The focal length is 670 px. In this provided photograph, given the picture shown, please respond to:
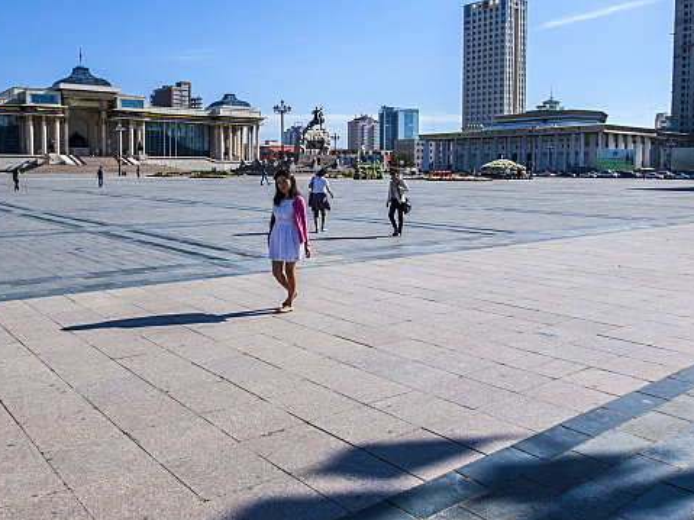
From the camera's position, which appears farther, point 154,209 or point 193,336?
point 154,209

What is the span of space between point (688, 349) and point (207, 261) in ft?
23.2

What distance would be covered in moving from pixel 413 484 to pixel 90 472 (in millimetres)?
1693

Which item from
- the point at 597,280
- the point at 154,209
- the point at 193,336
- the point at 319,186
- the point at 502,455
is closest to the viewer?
the point at 502,455

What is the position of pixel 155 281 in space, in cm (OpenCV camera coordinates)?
(-264, 29, 896)

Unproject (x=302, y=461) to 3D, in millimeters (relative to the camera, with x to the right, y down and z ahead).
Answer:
(-263, 1100, 3723)

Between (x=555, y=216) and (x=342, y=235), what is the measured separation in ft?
27.7

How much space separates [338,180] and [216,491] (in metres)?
55.5

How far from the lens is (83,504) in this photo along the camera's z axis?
3.18 metres

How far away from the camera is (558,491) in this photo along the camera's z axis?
3485 mm

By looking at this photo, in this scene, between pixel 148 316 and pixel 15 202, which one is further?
pixel 15 202

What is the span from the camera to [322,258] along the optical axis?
11243 millimetres

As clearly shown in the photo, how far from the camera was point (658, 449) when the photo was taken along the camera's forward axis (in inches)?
158

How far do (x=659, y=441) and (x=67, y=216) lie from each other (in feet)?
60.9

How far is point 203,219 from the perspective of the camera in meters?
18.5

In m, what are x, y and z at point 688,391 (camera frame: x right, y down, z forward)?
(2.38, 0.91, 4.99)

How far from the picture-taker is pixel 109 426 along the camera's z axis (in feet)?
13.5

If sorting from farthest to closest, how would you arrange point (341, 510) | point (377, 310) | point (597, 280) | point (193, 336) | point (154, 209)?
point (154, 209) > point (597, 280) > point (377, 310) > point (193, 336) > point (341, 510)

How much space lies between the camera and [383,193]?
3529 centimetres

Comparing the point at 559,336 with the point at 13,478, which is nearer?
the point at 13,478

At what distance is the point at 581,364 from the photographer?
18.4ft

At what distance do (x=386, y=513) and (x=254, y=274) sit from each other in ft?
22.0

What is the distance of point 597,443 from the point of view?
4.06 metres
